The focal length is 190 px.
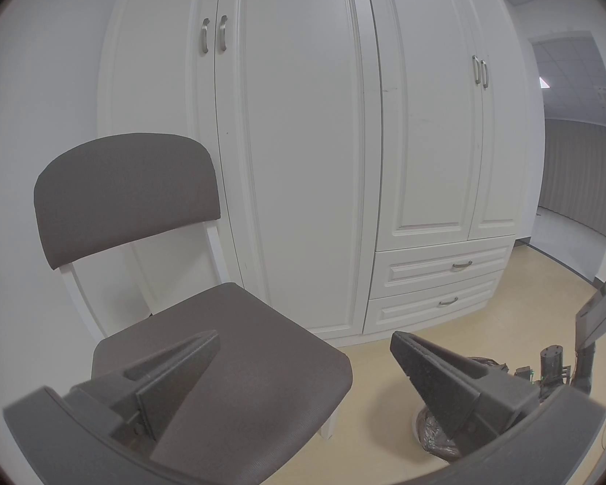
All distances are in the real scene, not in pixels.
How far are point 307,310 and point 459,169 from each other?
2.214 ft

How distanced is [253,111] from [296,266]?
1.366 feet

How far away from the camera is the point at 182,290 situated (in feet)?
1.766

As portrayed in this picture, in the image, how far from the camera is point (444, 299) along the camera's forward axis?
2.196ft

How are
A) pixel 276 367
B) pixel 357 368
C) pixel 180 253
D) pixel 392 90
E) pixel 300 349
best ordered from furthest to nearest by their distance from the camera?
pixel 357 368 → pixel 180 253 → pixel 392 90 → pixel 300 349 → pixel 276 367

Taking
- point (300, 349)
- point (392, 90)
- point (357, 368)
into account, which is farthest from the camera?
point (357, 368)

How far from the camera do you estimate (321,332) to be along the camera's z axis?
0.660m

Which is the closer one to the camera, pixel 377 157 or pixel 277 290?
pixel 377 157

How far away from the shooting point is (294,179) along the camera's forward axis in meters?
0.445

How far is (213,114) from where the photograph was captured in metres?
0.365

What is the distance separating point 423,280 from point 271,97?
0.736 meters

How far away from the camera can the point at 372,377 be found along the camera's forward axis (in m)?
0.581

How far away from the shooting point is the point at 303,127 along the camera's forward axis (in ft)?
1.307

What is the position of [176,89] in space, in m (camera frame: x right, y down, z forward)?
(-0.309, -0.371, 0.326)

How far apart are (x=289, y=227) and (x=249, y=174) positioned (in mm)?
167

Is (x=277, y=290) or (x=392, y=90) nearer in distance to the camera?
(x=392, y=90)

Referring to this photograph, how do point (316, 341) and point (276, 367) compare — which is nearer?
point (276, 367)

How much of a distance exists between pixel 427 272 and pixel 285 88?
0.710 meters

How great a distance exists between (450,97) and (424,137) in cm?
17.1

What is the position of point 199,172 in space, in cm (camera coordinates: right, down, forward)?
(-22.5, -15.2, 36.4)

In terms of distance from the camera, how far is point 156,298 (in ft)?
1.773

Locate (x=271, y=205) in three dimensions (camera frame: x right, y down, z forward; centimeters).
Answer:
(-7.9, -9.3, 46.5)

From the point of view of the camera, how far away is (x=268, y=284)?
0.557 meters
